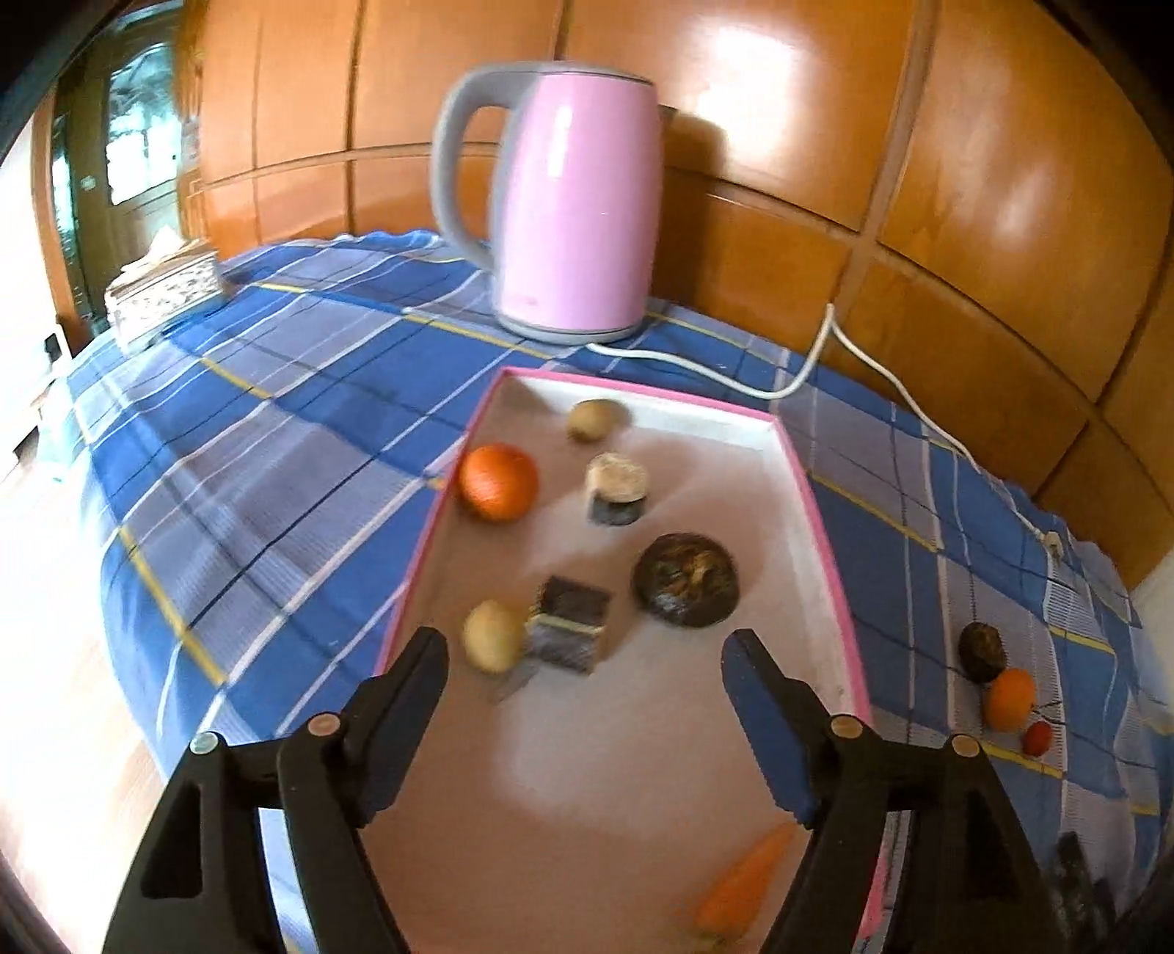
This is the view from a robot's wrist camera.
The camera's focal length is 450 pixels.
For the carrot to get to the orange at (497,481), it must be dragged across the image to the left.
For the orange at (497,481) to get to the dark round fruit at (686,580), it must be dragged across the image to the right.
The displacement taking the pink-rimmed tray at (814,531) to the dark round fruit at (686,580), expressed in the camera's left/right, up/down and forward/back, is 7.9 centimetres to the left, 1.9 centimetres down and 3.0 centimetres back.
